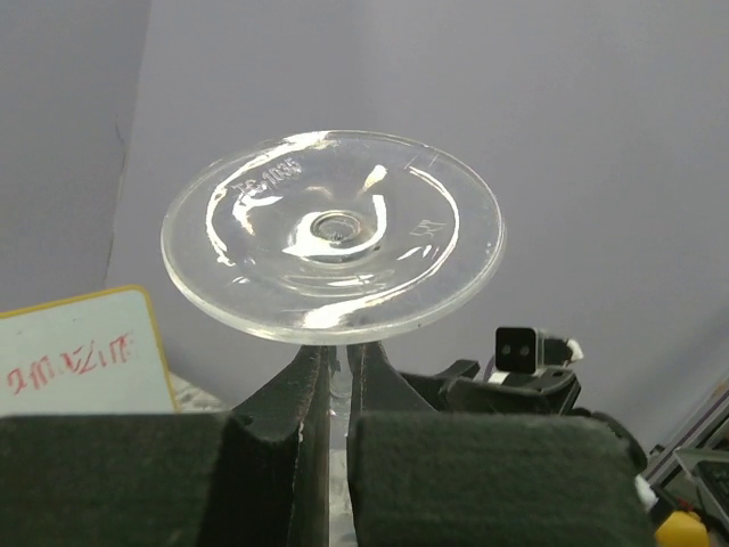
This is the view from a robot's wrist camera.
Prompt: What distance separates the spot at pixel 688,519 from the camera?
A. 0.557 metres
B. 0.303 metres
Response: A

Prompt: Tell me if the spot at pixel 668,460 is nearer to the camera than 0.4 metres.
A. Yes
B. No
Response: B

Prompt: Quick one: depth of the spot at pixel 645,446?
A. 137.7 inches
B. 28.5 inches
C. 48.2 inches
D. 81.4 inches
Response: B

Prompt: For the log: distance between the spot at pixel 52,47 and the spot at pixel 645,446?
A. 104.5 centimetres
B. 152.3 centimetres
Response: A

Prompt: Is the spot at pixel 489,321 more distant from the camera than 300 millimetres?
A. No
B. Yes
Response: B

